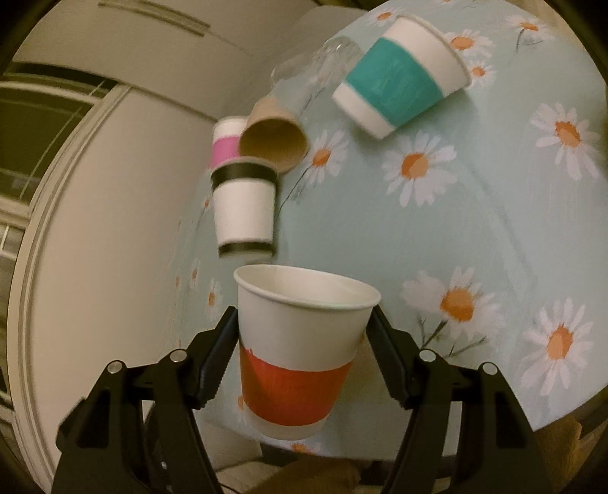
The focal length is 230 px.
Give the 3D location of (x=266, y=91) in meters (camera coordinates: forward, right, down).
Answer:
(0.443, -0.080, -0.373)

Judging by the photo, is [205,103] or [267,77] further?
[205,103]

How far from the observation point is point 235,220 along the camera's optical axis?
20.5 cm

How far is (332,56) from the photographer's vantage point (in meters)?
0.15

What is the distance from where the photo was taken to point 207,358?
0.250ft

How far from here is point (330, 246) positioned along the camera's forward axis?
7.39 inches

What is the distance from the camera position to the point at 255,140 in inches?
8.29

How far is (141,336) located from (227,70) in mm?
1424

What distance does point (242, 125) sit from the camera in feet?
0.84

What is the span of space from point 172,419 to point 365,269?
146 millimetres

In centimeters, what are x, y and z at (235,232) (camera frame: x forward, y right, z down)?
(20.3, -5.8, -1.8)

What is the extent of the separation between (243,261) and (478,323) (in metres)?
0.24

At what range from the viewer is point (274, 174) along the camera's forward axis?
0.23 metres

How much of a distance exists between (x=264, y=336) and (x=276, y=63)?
0.64m

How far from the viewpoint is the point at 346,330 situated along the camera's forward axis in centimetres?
8.7

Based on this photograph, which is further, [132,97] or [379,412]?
[132,97]

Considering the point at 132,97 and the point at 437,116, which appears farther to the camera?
the point at 132,97
